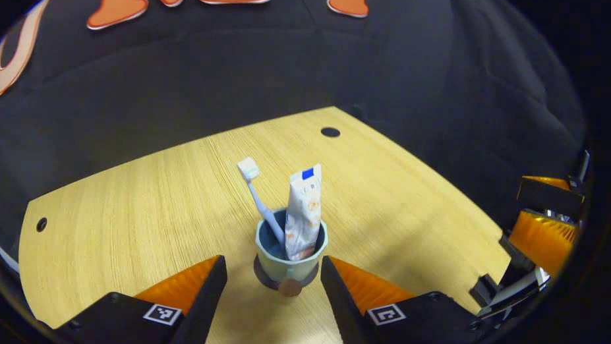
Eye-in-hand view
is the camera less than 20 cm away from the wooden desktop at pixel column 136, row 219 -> No
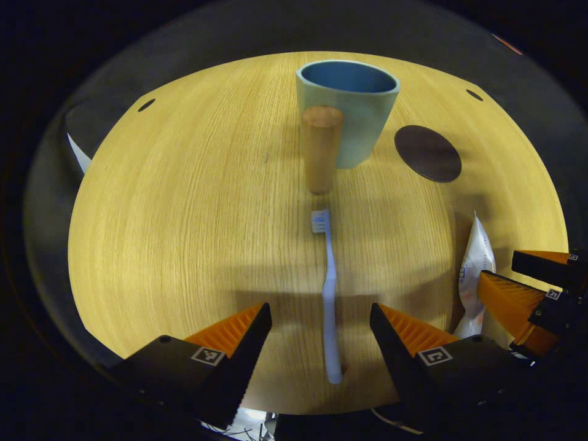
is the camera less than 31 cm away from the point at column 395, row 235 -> Yes
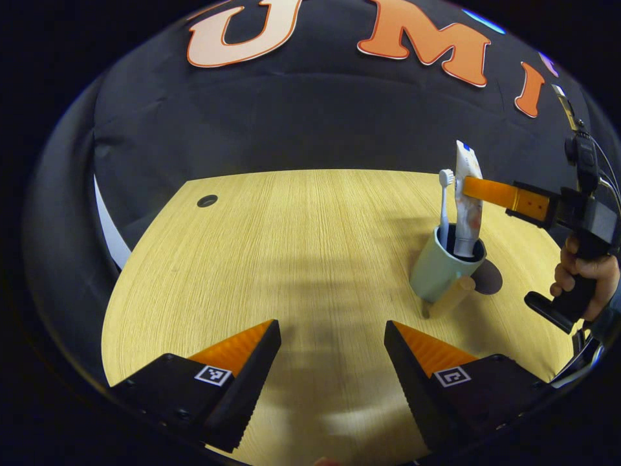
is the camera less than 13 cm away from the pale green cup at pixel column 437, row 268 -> No
